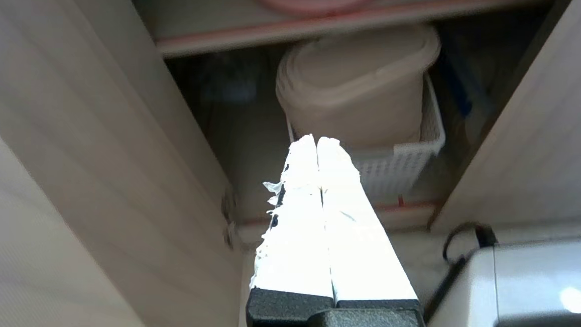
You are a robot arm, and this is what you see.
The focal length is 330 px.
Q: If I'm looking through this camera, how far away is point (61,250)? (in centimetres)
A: 22.7 centimetres
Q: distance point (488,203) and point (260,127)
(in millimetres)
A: 527 millimetres
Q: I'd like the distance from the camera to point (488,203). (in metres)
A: 0.576 metres
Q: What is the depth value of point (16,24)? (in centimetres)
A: 20.5 centimetres
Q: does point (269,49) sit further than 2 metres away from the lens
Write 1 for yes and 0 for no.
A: 0
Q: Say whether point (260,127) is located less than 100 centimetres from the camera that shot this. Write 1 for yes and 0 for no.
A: 1
